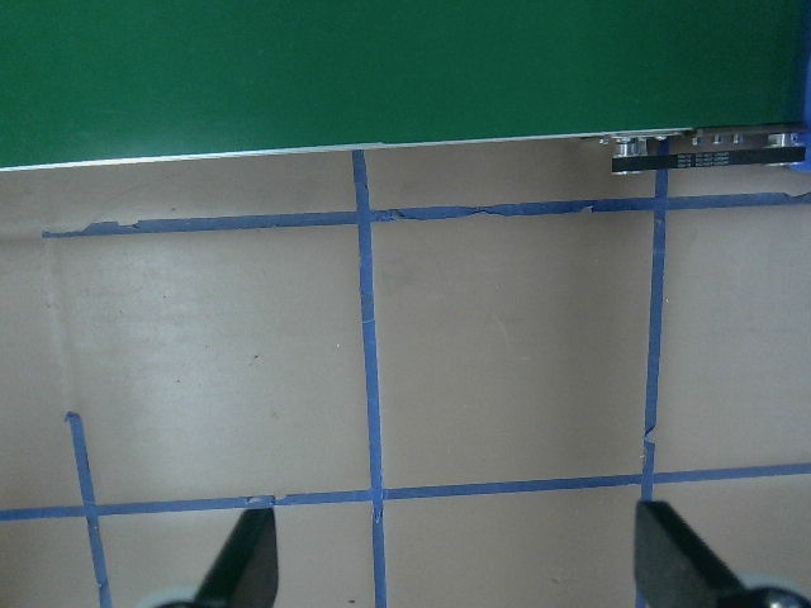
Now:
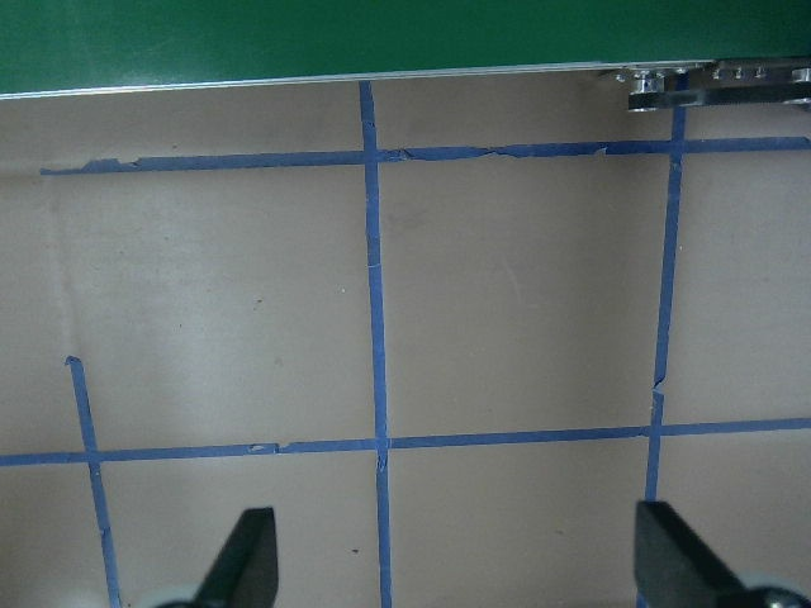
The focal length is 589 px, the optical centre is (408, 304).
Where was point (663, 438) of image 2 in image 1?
[655, 486]
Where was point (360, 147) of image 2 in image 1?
[353, 208]
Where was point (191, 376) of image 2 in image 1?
[189, 431]
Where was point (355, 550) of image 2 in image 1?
[351, 601]
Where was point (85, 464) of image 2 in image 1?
[83, 517]
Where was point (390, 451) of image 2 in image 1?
[386, 502]
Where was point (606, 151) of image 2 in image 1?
[592, 209]
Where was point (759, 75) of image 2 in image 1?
[736, 141]
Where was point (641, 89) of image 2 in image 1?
[624, 153]
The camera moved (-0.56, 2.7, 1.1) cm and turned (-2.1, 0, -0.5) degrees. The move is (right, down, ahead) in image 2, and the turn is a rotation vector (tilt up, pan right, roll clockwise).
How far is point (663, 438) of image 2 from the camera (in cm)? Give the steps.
Match in image 1: (655, 486)
Lens distortion: small
Without the rotation = (655, 486) rotated by (2.1, 0, 0.5) degrees = (651, 465)
Disparity in y = 465 − 438 = 27 px
Pixels from centre = 465 − 304 = 161 px
Depth = (focal length × move down − pixels from centre × move ahead) ÷ disparity = (589 × 2.7 − 161 × 1.1) ÷ 27 = (1590.3 − 177.1) ÷ 27 = 1413.2 ÷ 27 = 52.3 cm
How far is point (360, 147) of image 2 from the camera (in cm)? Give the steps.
Match in image 1: (353, 208)
Lens distortion: small
Without the rotation = (353, 208) rotated by (2.1, 0, 0.5) degrees = (354, 185)
Disparity in y = 185 − 147 = 38 px
Pixels from centre = 185 − 304 = -119 px
Depth = (focal length × move down − pixels from centre × move ahead) ÷ disparity = (589 × 2.7 − (-119) × 1.1) ÷ 38 = (1590.3 − (-130.9)) ÷ 38 = 1721.2 ÷ 38 = 45.3 cm
